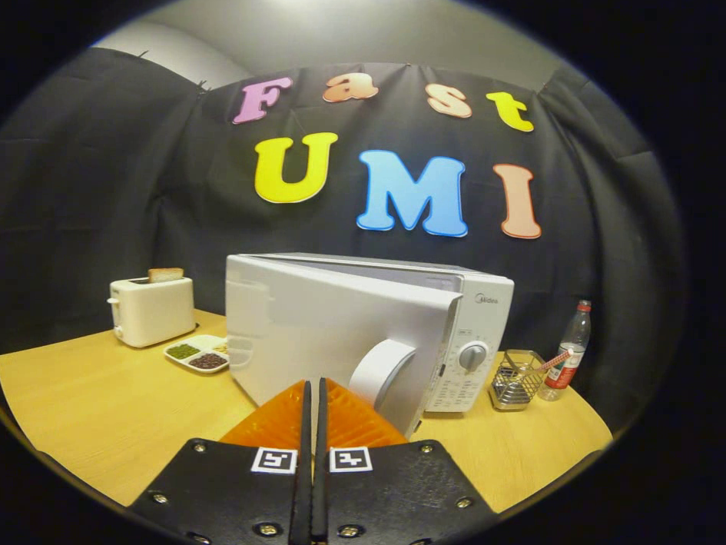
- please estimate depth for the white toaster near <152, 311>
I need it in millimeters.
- approximately 409 mm
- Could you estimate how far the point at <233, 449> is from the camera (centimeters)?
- approximately 5.4 cm
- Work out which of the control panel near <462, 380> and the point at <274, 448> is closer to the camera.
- the point at <274, 448>
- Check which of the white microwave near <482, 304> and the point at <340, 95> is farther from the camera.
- the point at <340, 95>
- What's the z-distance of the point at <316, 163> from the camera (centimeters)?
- approximately 77.0 cm
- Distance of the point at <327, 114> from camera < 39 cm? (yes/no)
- no
